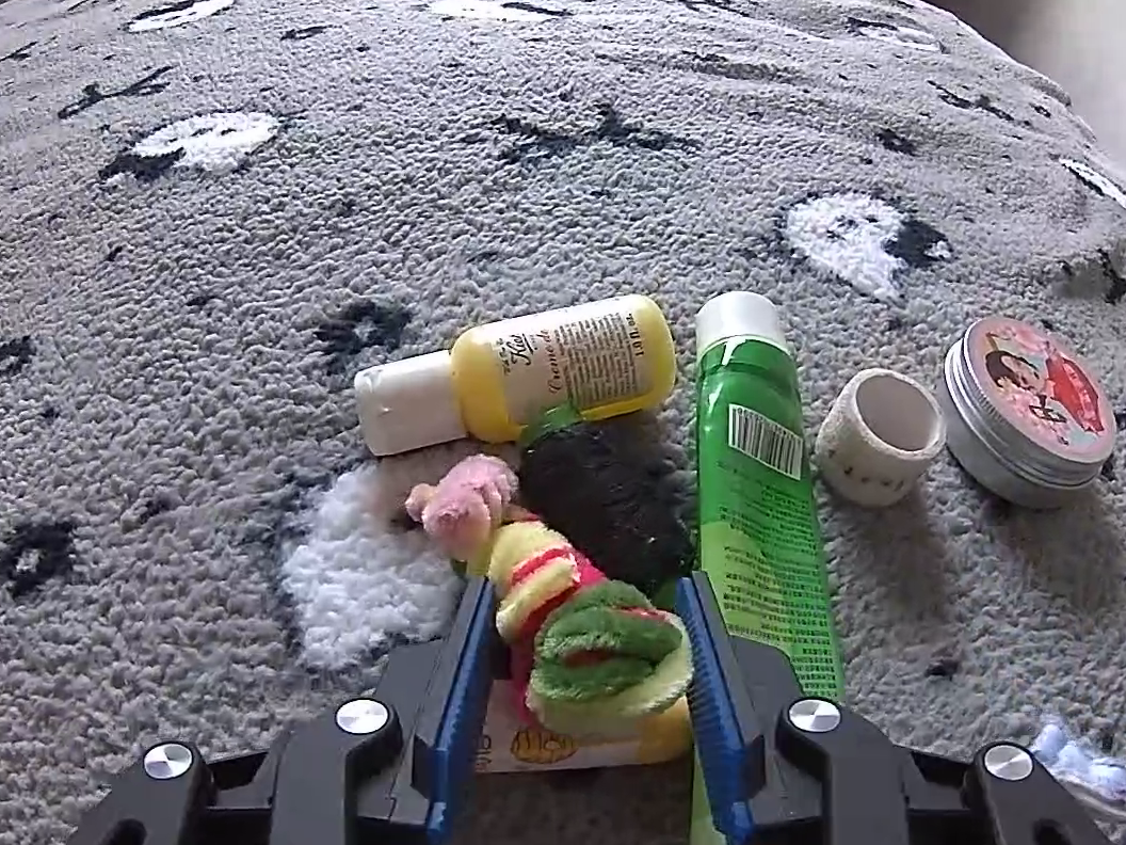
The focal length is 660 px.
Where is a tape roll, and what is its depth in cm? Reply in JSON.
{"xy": [879, 435], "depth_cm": 17.5}
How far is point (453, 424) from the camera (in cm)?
16.1
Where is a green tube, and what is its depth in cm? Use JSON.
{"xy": [761, 510], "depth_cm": 15.4}
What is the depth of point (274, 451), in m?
0.162
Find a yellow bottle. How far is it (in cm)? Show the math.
Pixel: (559, 371)
Edge pixels: (358, 414), (673, 344)
Span in the image = sqrt((673 - 358)^2 + (414 - 344)^2) = 323 px
Real span: about 8.1 cm
Depth = focal length * real span / span in the image = 660 * 8.1 / 323 = 16.6 cm
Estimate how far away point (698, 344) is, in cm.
18.6
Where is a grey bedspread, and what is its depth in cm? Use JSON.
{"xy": [164, 275], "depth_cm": 19.7}
